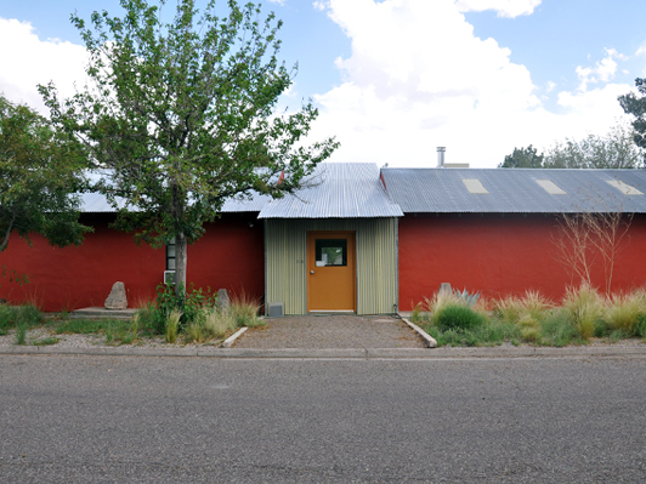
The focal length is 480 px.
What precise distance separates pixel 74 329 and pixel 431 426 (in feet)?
27.4

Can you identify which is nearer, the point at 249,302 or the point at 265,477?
the point at 265,477

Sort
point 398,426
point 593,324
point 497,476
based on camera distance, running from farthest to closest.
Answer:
point 593,324, point 398,426, point 497,476

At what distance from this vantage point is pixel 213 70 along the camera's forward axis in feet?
31.9

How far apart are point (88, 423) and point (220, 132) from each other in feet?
20.5

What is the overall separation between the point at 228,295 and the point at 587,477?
11511mm

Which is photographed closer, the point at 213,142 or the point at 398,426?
the point at 398,426

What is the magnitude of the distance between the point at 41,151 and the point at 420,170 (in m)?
11.5

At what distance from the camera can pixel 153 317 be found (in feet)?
31.7

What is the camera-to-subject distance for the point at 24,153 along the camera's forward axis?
9885 mm

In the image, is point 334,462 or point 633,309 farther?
point 633,309

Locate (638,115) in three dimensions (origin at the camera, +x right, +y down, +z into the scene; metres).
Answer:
(14.49, -5.81, 21.69)

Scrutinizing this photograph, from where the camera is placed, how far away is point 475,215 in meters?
13.7

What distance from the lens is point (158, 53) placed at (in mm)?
9222

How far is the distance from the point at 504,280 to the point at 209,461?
11.8 m

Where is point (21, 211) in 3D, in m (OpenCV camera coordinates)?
(-6.62, -0.67, 10.56)

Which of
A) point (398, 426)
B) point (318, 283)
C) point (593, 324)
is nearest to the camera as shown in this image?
point (398, 426)

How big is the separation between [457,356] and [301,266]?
568 centimetres

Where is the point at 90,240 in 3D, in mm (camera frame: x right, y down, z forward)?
(-6855, -36, 14162)

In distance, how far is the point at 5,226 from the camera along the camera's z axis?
36.4ft

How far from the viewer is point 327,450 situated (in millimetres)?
3902

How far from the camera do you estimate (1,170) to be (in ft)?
32.5

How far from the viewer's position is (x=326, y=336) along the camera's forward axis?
31.0 feet
